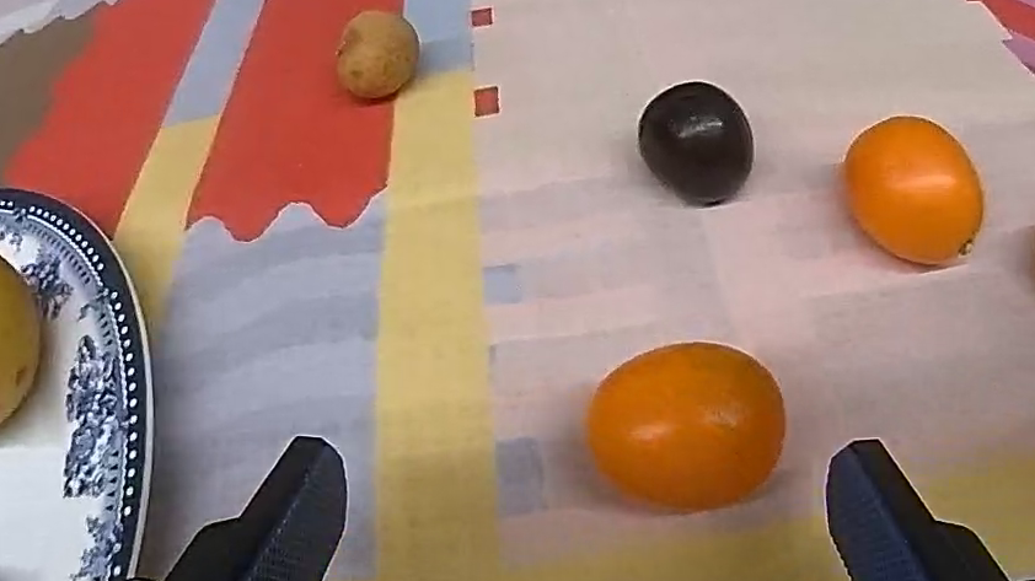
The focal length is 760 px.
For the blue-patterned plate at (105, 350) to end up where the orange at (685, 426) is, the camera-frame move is 13cm to the right, 1cm down and 3cm back.
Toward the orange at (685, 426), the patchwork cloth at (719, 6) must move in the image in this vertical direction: down.
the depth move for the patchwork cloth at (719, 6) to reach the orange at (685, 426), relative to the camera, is closer
